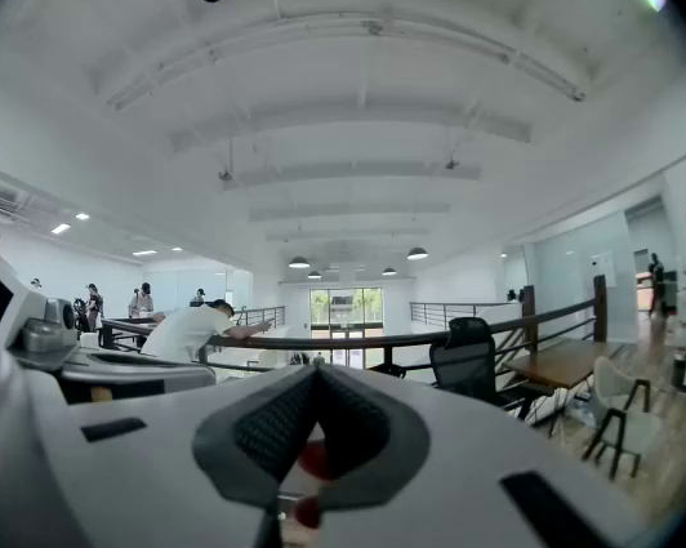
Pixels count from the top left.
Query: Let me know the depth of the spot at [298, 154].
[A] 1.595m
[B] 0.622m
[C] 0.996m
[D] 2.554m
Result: [D]
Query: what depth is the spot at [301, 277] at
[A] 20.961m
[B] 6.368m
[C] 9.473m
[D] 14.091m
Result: [B]
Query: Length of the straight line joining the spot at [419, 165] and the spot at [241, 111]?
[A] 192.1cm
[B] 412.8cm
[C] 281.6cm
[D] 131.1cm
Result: [C]
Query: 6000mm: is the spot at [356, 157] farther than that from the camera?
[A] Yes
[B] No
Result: [B]
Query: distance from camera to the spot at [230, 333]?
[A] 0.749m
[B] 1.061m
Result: [B]
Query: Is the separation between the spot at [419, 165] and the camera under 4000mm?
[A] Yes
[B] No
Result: [A]
